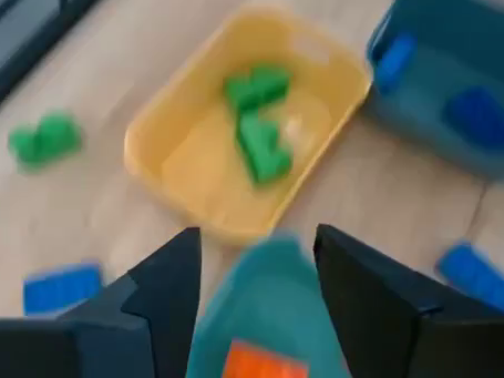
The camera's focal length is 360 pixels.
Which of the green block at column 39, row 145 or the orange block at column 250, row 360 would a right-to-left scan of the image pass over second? The green block
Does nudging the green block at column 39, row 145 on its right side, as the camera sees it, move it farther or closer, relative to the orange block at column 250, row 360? Farther
